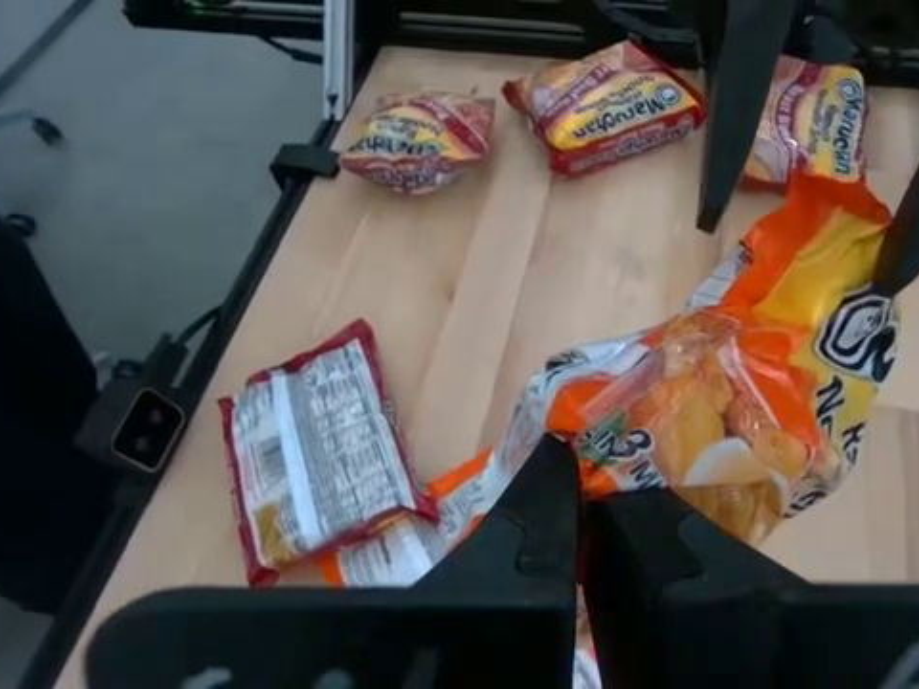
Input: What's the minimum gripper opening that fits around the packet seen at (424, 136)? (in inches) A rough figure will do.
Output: Maybe 4 in.
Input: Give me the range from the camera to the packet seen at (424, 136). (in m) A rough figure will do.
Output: About 0.47 m.
